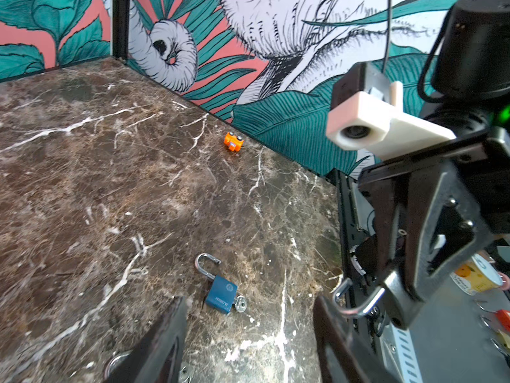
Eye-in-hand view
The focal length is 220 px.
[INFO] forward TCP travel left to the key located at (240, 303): 13.8 cm.
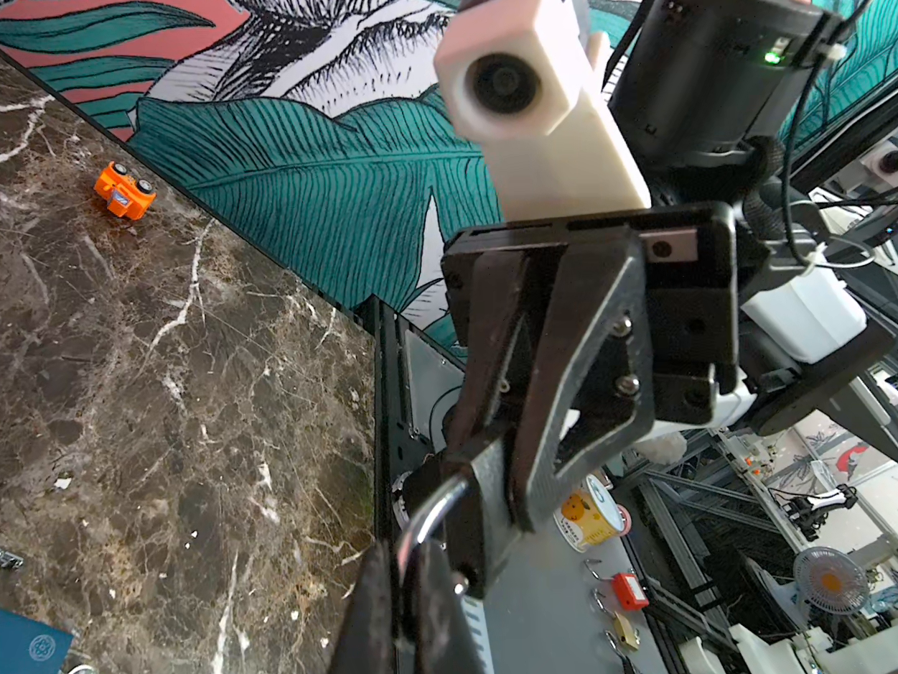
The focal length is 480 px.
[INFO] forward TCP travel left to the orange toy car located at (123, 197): 34.4 cm.
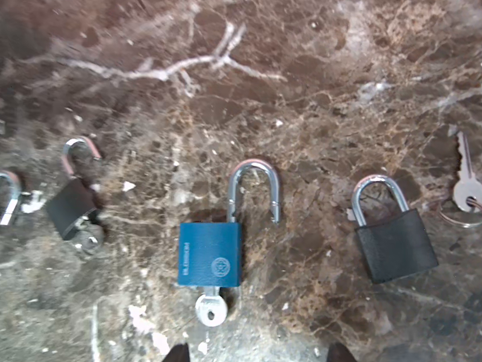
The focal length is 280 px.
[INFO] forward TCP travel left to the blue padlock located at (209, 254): 6.8 cm.
